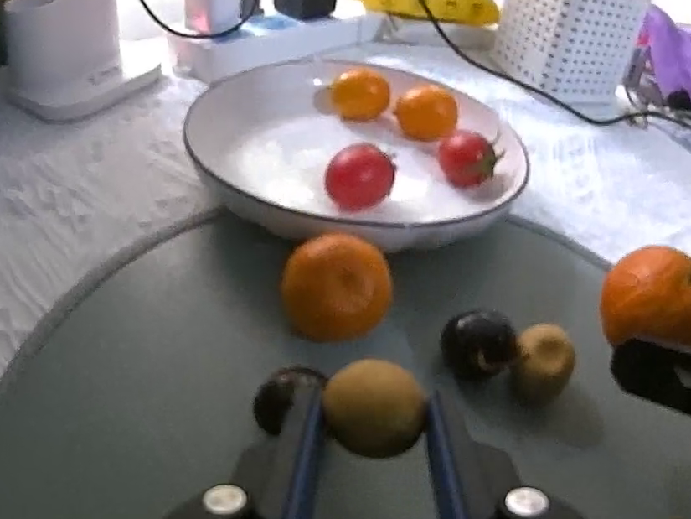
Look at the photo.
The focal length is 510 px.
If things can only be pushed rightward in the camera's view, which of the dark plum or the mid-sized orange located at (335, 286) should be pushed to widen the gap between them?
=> the dark plum
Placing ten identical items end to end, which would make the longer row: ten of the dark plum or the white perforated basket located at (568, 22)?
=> the white perforated basket
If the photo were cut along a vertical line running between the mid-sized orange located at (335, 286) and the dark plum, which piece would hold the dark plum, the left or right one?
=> right
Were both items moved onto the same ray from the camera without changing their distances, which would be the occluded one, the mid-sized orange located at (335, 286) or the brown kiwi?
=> the mid-sized orange
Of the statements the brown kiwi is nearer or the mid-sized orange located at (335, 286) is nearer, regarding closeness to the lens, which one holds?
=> the brown kiwi is nearer
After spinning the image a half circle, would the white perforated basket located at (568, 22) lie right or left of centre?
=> left
